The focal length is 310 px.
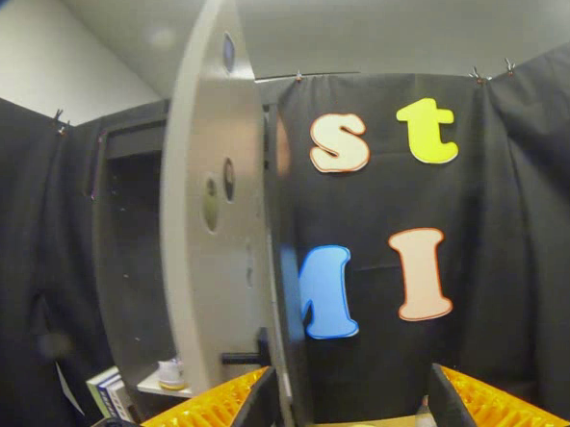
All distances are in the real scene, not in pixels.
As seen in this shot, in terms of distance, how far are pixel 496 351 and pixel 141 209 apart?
114.8 centimetres

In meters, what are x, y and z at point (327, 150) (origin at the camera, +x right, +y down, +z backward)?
(0.129, -0.232, -0.968)

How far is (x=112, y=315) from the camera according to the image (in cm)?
55.4

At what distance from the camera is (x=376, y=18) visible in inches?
46.44

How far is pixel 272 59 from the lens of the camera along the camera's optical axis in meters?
1.351

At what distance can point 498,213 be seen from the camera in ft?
2.561

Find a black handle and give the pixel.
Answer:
[244,359]

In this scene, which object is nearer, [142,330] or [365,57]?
[142,330]

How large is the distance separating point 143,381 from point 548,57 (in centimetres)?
152.6

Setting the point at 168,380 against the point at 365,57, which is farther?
the point at 365,57

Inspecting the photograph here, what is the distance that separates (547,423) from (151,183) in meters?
0.897

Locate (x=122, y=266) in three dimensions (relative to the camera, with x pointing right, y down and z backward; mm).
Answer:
(-384, 126, -634)

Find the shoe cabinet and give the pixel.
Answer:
(126, 273)

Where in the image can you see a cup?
[170,372]

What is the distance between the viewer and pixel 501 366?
69.7 centimetres

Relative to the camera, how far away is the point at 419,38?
1.150 metres

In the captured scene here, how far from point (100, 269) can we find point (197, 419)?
0.579m

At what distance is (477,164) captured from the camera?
2.772 feet

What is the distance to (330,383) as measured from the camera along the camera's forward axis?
2.816 ft

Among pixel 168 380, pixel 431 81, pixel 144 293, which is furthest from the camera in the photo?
pixel 431 81
